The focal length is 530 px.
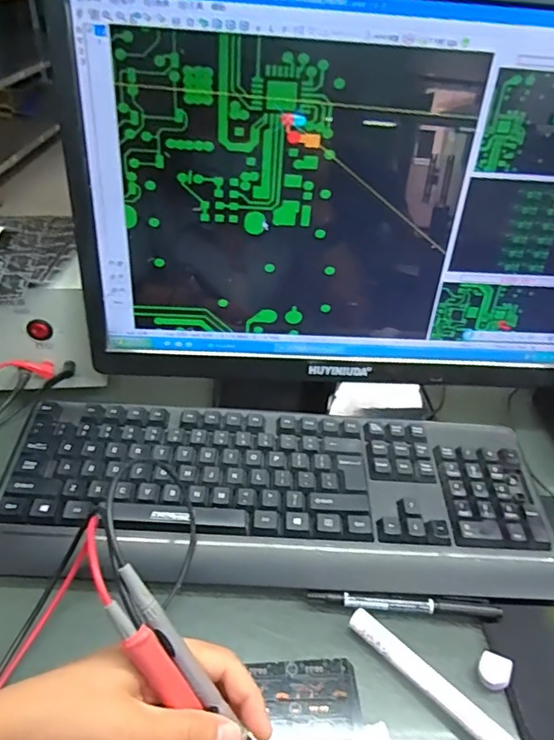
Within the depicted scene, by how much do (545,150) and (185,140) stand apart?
10.47 inches

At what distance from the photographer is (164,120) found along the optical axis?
1.274 feet

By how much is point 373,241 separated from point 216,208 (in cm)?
54.9

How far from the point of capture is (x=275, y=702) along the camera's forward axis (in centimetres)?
31.4

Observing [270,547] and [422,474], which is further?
[422,474]

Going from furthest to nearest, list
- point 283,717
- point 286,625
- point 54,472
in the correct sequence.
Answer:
point 54,472 → point 286,625 → point 283,717

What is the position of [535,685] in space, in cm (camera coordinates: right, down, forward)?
(17.3, 21.1, 34.1)

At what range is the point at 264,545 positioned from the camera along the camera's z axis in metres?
0.39

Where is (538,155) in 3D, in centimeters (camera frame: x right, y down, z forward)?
(19.5, -15.9, 41.0)

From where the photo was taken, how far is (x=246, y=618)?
36.3 centimetres

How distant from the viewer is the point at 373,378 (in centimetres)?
48.8

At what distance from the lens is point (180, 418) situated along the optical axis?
1.517ft

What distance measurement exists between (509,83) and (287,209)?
0.17 meters

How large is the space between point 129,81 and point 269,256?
0.56 meters

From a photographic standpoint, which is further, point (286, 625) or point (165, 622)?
point (286, 625)

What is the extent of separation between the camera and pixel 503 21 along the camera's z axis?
1.219 ft

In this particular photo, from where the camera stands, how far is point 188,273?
91.3 centimetres

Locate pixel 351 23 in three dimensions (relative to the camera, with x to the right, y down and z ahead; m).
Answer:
(0.049, -0.225, 0.364)

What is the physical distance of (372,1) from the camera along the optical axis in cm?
36.2

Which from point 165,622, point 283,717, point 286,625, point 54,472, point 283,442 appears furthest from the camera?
point 283,442

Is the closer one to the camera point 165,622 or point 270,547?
point 165,622

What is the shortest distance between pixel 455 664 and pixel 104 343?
37.3 cm

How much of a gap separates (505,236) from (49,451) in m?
0.41
